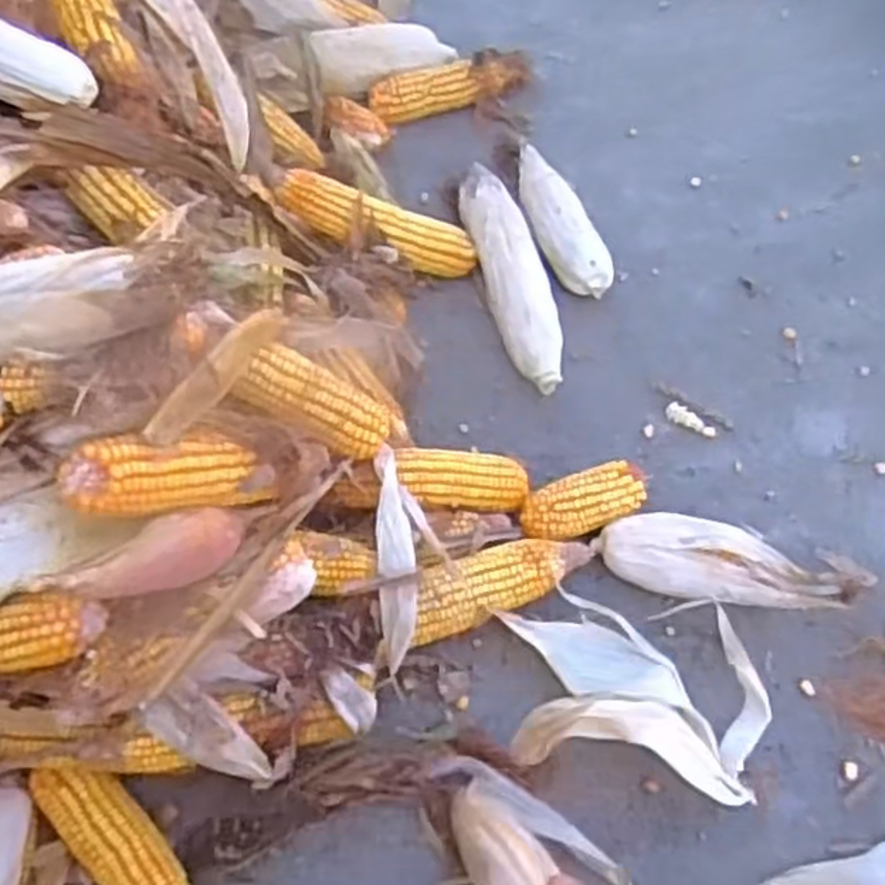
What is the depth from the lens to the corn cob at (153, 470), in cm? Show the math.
Opposite edges: (56, 477), (274, 472)
Actual size parallel to the image plane ≈ 13.8 cm
Apparent size = √((274 - 56)² + (477 - 472)²) = 218 px
Focal length ≈ 930 px
Depth = focal length · actual size / apparent size = 930 · 13.8 / 218 = 58.9 cm
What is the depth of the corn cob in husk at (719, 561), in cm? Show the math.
Opposite edges: (600, 532), (868, 586)
Actual size parallel to the image plane ≈ 21.4 cm
Apparent size = √((868 - 600)² + (586 - 532)²) = 273 px
Depth = focal length · actual size / apparent size = 930 · 21.4 / 273 = 72.9 cm
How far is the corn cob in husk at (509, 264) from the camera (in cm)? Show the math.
Opposite edges: (474, 162), (552, 393)
Actual size parallel to the image plane ≈ 23.1 cm
Apparent size = √((552 - 474)² + (393 - 162)²) = 244 px
Depth = focal length · actual size / apparent size = 930 · 23.1 / 244 = 88.0 cm
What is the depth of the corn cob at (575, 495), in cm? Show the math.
Opposite edges: (521, 526), (645, 479)
Actual size parallel to the image plane ≈ 10.9 cm
Apparent size = √((645 - 521)² + (526 - 479)²) = 133 px
Depth = focal length · actual size / apparent size = 930 · 10.9 / 133 = 76.2 cm
